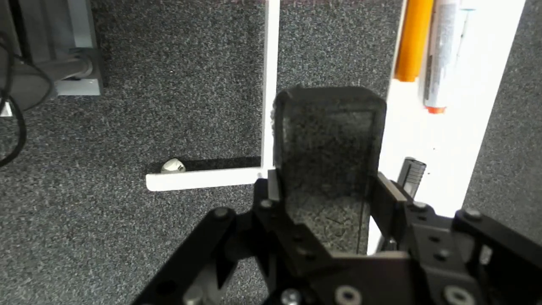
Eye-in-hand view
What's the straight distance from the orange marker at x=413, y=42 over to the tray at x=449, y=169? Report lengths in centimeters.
12.4 cm

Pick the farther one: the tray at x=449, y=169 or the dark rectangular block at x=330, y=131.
the tray

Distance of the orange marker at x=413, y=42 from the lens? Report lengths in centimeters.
21.7 cm

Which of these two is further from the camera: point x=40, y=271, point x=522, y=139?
point x=522, y=139

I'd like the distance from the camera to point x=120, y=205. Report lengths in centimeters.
101.4 cm

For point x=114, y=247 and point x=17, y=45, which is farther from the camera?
point x=114, y=247

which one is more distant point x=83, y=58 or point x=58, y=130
point x=58, y=130

